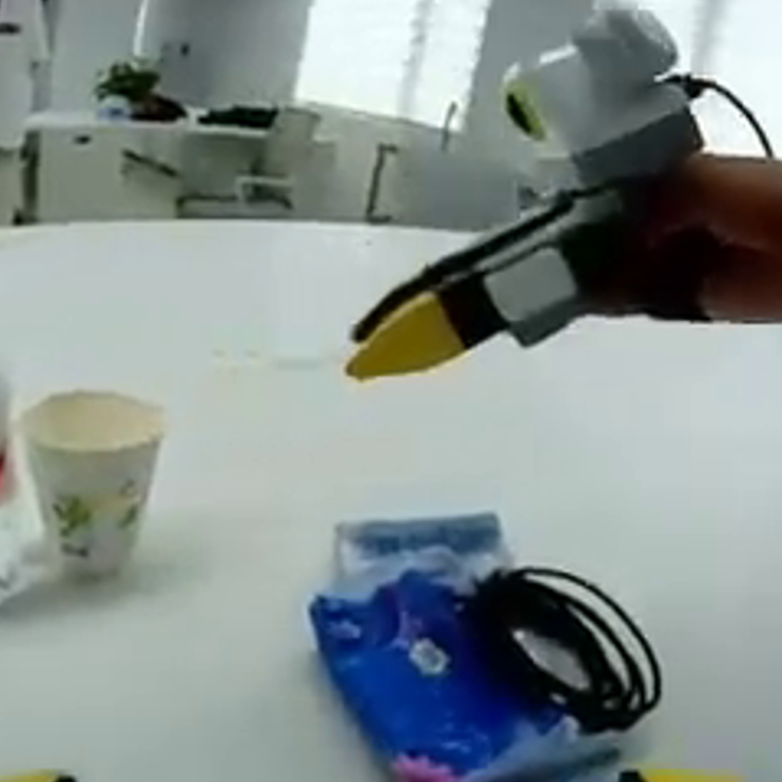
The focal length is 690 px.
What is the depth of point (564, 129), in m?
0.256
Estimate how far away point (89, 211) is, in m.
3.009
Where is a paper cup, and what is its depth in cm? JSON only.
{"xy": [73, 472], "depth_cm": 31.0}
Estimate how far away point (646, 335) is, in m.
1.024
